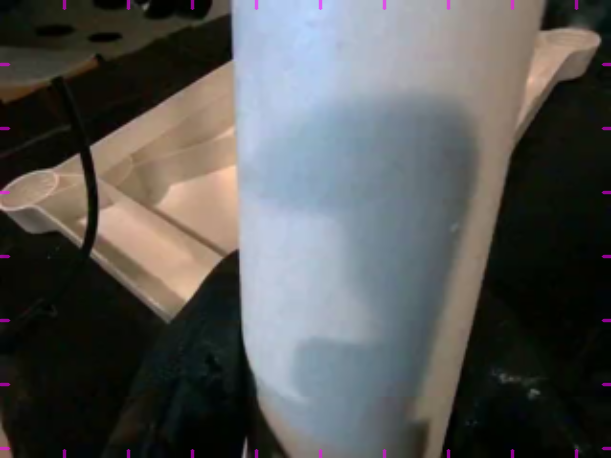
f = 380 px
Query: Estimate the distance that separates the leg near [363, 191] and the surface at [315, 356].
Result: 2.9 centimeters.
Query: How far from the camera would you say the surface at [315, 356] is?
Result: 6.2 centimeters.
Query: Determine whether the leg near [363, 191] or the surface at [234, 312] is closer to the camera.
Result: The leg near [363, 191].
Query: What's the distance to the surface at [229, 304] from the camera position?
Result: 7.5 centimeters.
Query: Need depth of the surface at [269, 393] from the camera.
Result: 7.1 centimeters.
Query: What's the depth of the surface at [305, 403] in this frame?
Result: 6.7 centimeters.
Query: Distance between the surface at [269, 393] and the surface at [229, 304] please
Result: 1.9 centimeters.
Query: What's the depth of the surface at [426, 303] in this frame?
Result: 5.9 centimeters.
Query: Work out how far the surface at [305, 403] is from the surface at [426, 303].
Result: 2.9 centimeters.
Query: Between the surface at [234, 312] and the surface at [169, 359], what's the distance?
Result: 1.5 centimeters.
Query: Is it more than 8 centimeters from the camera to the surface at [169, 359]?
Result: No.
